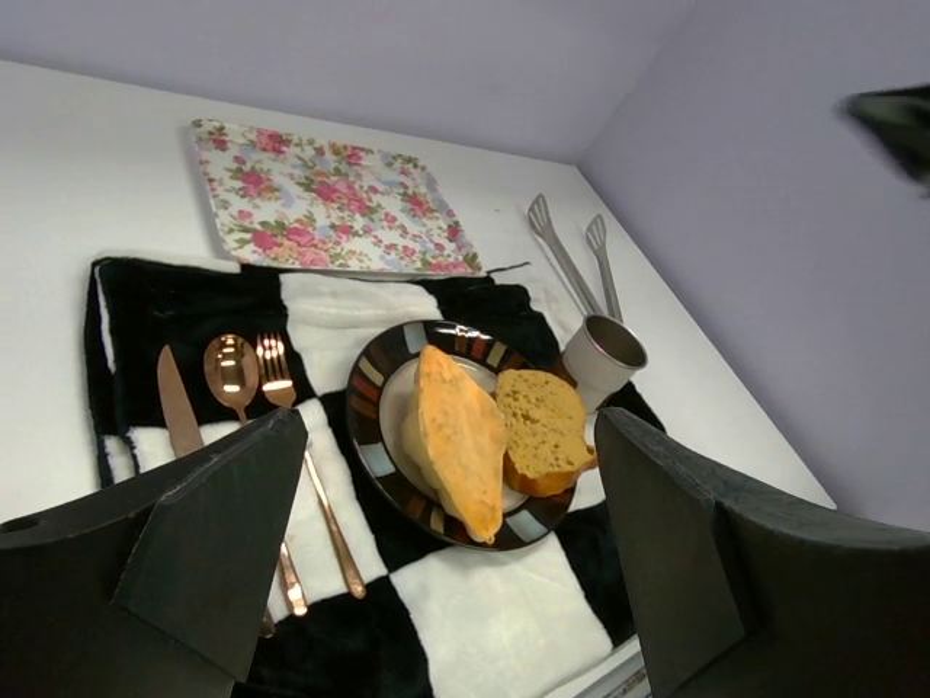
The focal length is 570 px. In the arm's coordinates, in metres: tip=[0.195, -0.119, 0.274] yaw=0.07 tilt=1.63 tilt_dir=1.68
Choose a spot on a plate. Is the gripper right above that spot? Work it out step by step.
Plate: at (395, 412)
Going straight down, the gripper lands at: (246, 666)
Error right in the image ≈ 0.069 m
Error up in the image ≈ 0.200 m
Image right, in the arm's axes = (cos(yaw), sin(yaw)) = (cos(0.07), sin(0.07)) = (0.998, 0.070)
Image up, in the arm's axes = (-sin(yaw), cos(yaw)) = (-0.070, 0.998)
Move = error right × image right + error up × image up = 0.069 × (0.998, 0.070) + 0.200 × (-0.070, 0.998) = (0.055, 0.204) m
Target = tip + move = (0.195, -0.119) + (0.055, 0.204) = (0.250, 0.085) m
Length of the move = √(0.055² + 0.204²) = 0.211 m
Lined up (within 0.02 m)? 0.211 ≥ 0.02, so no
